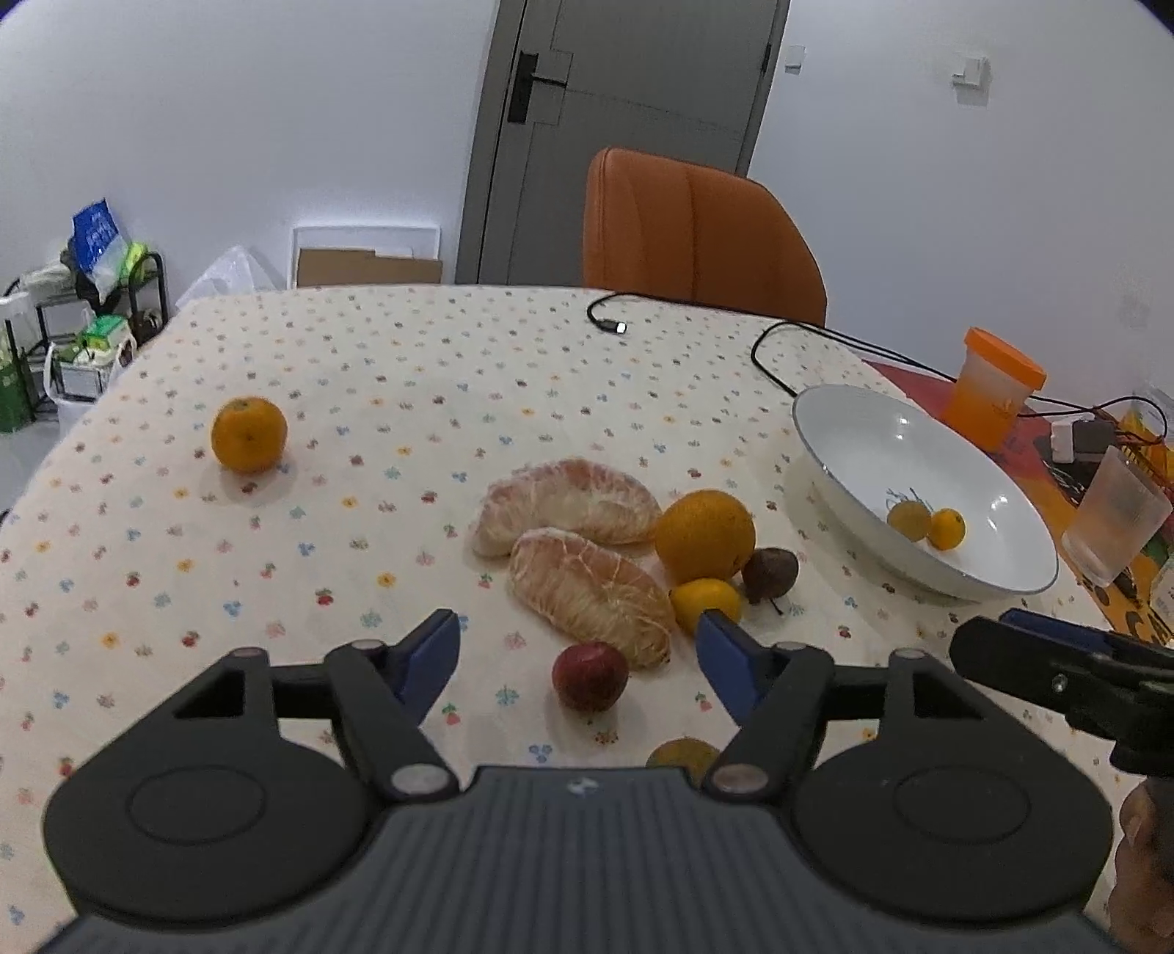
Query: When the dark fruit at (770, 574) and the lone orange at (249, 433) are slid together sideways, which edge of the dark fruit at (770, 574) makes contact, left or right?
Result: Left.
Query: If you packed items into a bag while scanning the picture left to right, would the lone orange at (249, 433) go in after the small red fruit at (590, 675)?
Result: No.
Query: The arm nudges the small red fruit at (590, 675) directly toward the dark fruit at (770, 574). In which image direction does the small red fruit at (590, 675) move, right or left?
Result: Right.
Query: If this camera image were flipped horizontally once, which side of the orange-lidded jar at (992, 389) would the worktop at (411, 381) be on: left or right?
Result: Right.
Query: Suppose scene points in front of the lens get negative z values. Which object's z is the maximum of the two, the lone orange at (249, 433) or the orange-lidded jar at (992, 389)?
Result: The lone orange.
